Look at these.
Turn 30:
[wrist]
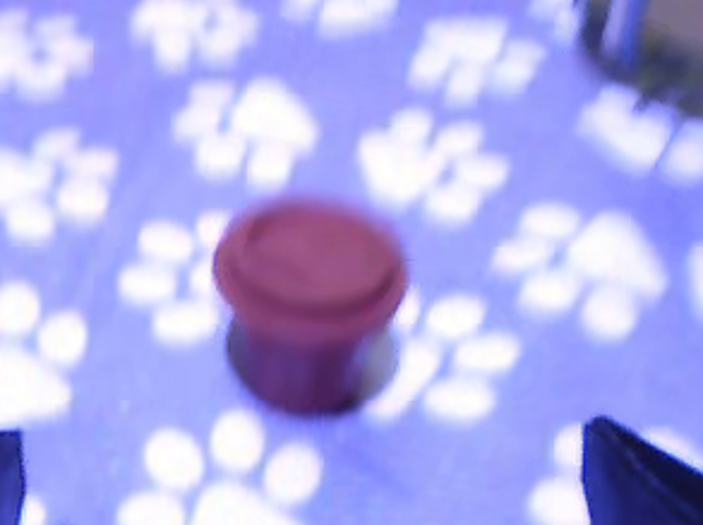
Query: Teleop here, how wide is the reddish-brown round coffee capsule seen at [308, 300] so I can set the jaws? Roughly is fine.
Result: 1 in
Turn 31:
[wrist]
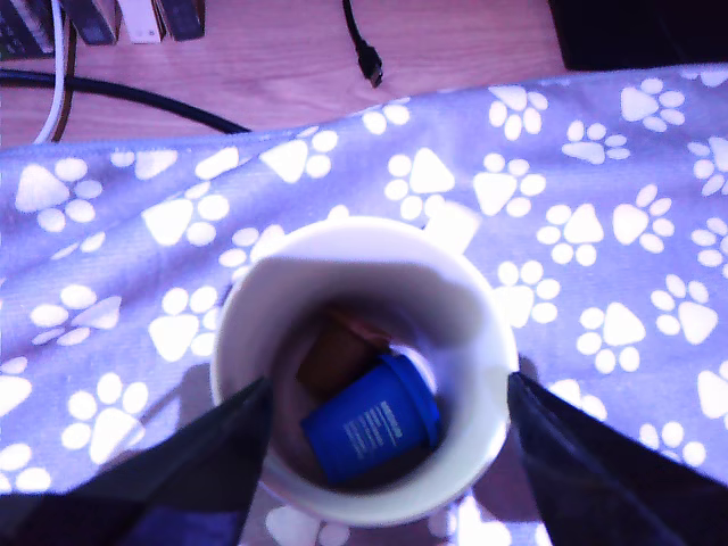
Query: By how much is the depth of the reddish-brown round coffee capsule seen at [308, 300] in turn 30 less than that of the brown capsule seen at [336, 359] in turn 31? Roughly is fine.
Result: 1 in
